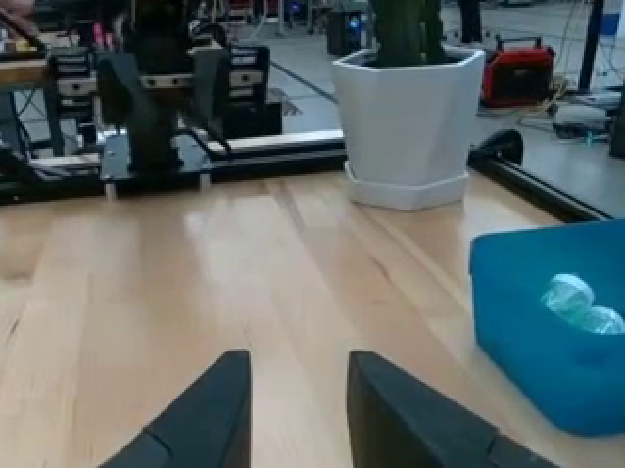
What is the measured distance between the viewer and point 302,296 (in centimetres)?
48.7

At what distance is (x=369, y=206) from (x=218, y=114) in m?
0.203

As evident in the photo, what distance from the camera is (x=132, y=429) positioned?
336mm

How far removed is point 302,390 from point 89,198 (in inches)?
17.21

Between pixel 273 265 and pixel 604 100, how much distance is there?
3.973 m

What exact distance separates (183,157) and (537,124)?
3.835 metres

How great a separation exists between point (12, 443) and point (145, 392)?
0.081 meters

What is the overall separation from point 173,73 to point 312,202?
8.48 inches

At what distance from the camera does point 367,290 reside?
499 mm

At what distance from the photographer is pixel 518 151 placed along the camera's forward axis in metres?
0.779

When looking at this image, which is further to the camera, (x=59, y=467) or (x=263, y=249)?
(x=263, y=249)

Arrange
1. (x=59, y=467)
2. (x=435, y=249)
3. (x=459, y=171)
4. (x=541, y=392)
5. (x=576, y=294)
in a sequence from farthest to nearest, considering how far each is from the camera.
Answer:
(x=459, y=171) > (x=435, y=249) > (x=576, y=294) > (x=541, y=392) > (x=59, y=467)

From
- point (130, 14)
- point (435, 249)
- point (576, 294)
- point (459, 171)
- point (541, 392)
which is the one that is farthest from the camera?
point (459, 171)

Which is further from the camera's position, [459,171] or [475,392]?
[459,171]

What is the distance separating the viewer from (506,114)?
4.175m

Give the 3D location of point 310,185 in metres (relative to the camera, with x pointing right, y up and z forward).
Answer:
(-0.005, 0.056, 0.740)

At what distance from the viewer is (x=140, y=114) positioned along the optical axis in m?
0.533

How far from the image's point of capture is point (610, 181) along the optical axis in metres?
3.310

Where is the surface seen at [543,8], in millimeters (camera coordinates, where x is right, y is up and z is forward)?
(1438, 1414, 4243)

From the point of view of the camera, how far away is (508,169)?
72.8 centimetres

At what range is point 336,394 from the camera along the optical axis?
373 millimetres

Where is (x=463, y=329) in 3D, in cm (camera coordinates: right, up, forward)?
(10.2, -6.7, 44.3)
